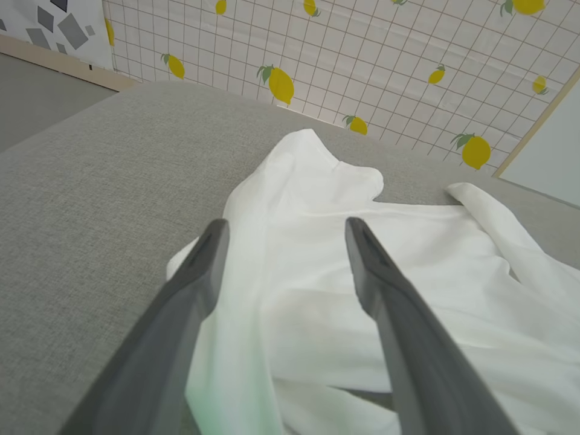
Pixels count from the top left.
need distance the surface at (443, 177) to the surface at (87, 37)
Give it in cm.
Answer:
The distance is about 111.2cm.
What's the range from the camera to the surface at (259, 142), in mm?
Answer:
298mm from the camera.
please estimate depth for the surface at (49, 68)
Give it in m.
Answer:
Approximately 0.987m.
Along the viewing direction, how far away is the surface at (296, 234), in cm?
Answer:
Looks like 21.2cm.
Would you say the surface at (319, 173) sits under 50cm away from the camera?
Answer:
yep
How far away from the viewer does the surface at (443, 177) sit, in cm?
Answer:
Looks like 33.5cm.
